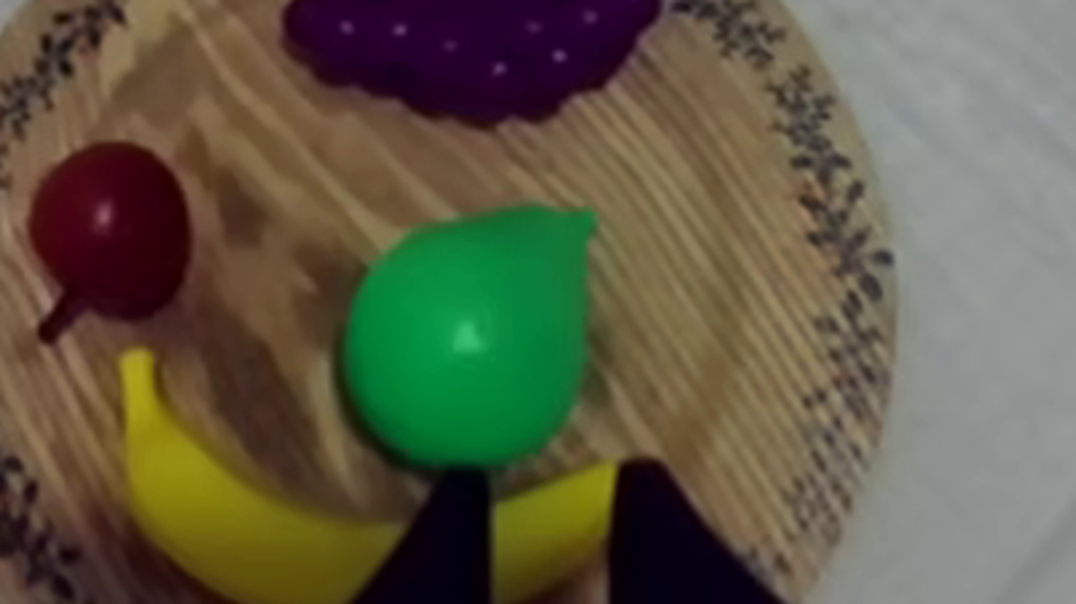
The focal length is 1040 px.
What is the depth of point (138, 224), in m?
0.29
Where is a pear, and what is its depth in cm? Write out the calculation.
Location: (468, 323)
Opposite edges: (348, 328), (587, 342)
Size in the image = √((587 − 348)² + (342 − 328)²) = 239 px
Physical size ≈ 6.5 cm
Depth = focal length × physical size ÷ size in the image = 1040 × 6.5 ÷ 239 = 28.3 cm
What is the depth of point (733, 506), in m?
0.32
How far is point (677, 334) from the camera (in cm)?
33.2
